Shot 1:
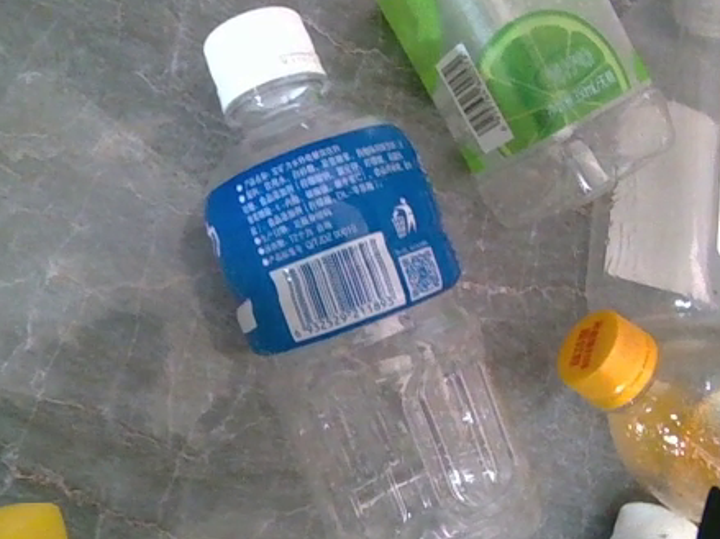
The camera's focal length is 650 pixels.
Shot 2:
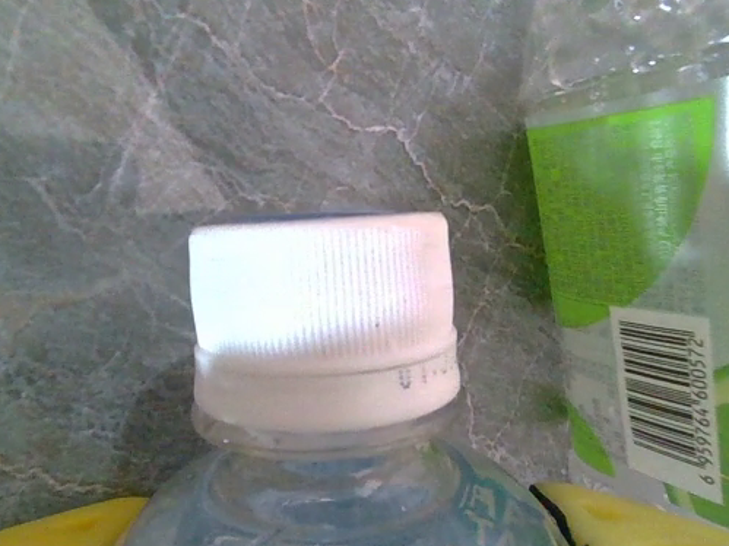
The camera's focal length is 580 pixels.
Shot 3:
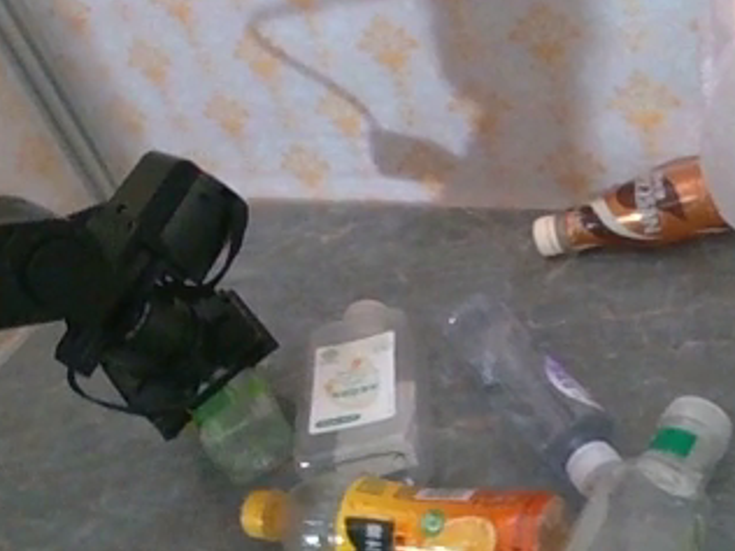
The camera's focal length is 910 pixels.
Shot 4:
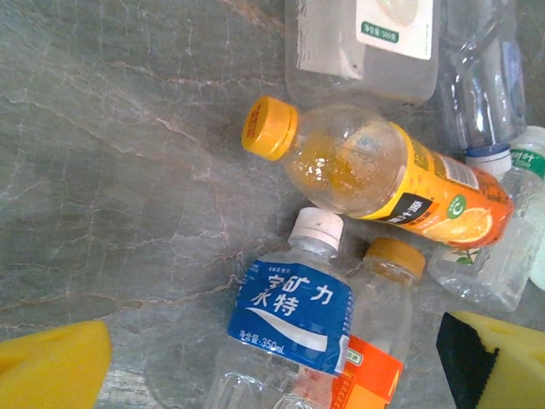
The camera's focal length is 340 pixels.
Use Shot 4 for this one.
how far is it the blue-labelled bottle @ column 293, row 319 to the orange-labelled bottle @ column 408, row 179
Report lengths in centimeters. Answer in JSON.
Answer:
{"answer_cm": 10}
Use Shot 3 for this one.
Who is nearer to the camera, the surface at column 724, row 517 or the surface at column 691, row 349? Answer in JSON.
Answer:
{"answer": "surface at column 724, row 517"}
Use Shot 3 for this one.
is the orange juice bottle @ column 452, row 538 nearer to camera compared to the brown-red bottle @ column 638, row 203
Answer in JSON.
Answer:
{"answer": true}
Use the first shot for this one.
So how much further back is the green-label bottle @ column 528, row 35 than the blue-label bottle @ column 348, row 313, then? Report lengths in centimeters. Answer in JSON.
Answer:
{"answer_cm": 4}
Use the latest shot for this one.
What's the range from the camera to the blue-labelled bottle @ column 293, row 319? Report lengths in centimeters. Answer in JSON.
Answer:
{"answer_cm": 17}
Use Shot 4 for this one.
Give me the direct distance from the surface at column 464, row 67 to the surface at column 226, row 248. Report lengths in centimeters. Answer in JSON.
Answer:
{"answer_cm": 22}
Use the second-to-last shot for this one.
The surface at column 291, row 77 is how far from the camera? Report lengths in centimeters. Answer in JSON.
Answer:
{"answer_cm": 86}
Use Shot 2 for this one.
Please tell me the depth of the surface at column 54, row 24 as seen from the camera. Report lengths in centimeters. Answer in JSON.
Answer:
{"answer_cm": 8}
